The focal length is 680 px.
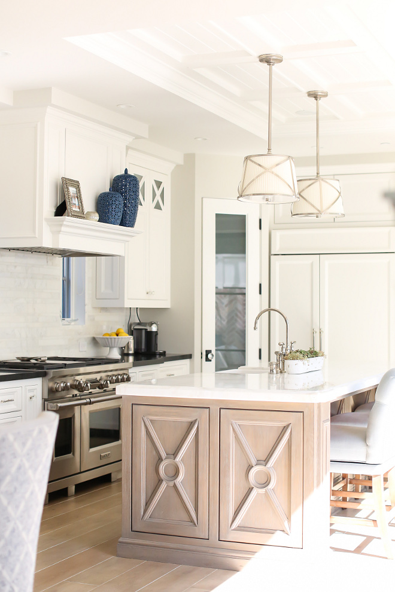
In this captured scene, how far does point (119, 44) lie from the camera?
3.82 metres

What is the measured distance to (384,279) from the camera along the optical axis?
6109 mm

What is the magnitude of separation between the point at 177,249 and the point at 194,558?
11.1ft

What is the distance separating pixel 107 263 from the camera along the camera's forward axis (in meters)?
5.61

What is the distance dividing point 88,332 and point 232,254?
1555 millimetres

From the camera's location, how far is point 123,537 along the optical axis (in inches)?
133

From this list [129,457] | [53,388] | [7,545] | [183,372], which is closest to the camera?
[7,545]

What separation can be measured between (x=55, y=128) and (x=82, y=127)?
0.94 ft

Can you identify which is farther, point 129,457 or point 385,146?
point 385,146

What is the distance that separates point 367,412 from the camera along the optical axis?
439 centimetres

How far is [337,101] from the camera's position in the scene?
5105 mm

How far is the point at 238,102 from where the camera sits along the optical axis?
5.07 m

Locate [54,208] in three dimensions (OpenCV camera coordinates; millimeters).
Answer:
(-929, -567, 4398)

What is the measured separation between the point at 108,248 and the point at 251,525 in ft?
7.84

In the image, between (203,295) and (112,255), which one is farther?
(203,295)

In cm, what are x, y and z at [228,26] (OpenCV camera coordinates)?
(18, -150, 377)

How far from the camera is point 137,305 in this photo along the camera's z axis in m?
5.74

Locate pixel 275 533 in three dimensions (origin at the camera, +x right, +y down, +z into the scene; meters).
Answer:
(0.36, 1.10, 3.13)

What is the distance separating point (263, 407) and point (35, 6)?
2.12 m

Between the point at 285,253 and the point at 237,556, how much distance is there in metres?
3.68

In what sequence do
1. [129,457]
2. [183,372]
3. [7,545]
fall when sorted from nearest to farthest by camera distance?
[7,545]
[129,457]
[183,372]

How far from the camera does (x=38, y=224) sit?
4.32m

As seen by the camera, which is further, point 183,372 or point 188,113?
point 183,372
